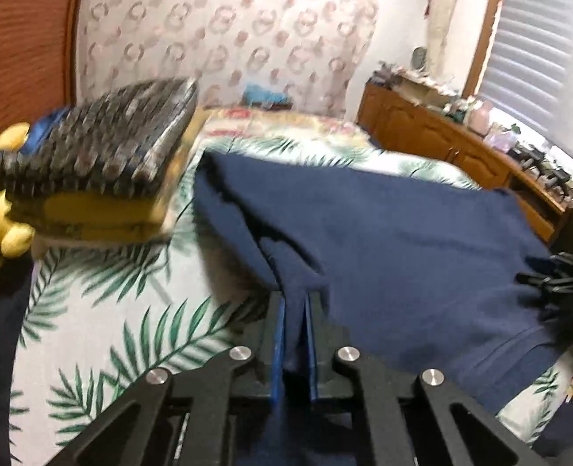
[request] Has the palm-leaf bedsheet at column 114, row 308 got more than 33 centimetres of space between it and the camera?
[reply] no
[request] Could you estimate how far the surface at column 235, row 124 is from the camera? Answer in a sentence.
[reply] The camera is separated from the surface at column 235, row 124 by 119.5 centimetres.
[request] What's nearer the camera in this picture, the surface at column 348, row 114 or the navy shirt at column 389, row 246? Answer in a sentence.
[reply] Of the navy shirt at column 389, row 246 and the surface at column 348, row 114, the one nearer the lens is the navy shirt at column 389, row 246.
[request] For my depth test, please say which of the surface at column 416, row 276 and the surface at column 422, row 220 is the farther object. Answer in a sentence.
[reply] When the surface at column 416, row 276 and the surface at column 422, row 220 are compared by camera distance, the farther is the surface at column 422, row 220.
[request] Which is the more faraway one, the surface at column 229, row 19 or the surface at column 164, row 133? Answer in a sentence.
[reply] Of the pair the surface at column 229, row 19 and the surface at column 164, row 133, the one farther out is the surface at column 229, row 19.
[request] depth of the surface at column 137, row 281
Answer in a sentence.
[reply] From the viewpoint of this photo, the surface at column 137, row 281 is 17.9 centimetres away.
